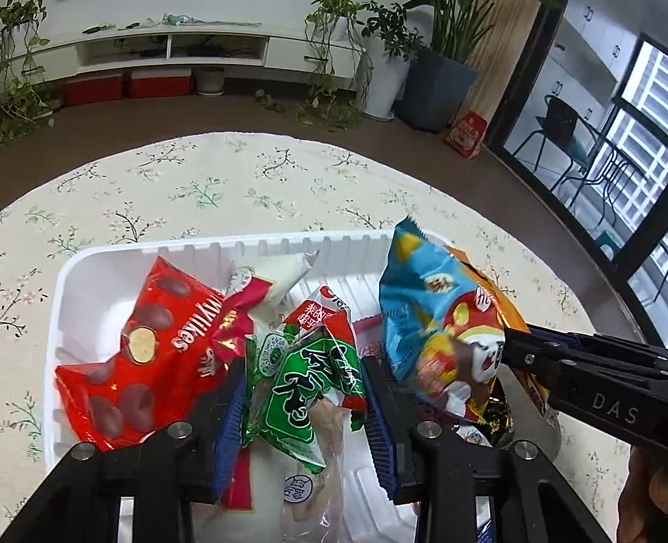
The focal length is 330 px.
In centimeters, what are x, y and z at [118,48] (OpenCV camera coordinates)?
(-110.5, -121.2, 118.3)

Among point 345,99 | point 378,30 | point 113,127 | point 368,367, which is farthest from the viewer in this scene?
point 345,99

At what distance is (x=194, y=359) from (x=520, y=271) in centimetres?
32.2

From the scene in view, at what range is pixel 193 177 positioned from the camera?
259 mm

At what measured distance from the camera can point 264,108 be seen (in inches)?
60.74

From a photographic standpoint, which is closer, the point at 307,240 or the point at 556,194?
the point at 307,240

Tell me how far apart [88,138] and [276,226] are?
1357 millimetres

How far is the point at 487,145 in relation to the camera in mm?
2237

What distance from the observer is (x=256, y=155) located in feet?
0.990

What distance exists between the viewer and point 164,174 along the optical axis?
253 mm

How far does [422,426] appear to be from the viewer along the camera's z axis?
0.078 meters

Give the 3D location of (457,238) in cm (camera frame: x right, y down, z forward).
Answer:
(12.3, -3.3, 31.2)

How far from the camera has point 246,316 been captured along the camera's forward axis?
13.5cm

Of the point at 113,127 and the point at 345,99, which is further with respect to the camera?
the point at 345,99

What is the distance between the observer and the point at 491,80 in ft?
6.035

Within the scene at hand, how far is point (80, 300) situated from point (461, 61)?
2165 millimetres

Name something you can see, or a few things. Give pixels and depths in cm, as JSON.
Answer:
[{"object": "white tray", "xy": [99, 254], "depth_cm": 14.4}, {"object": "long orange packet", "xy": [502, 303], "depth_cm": 13.9}, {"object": "green packet", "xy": [292, 394], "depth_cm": 9.5}, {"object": "blue panda packet", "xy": [427, 314], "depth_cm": 13.3}, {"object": "red chocolate packet", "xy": [142, 357], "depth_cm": 9.5}]

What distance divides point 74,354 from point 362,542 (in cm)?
16.4
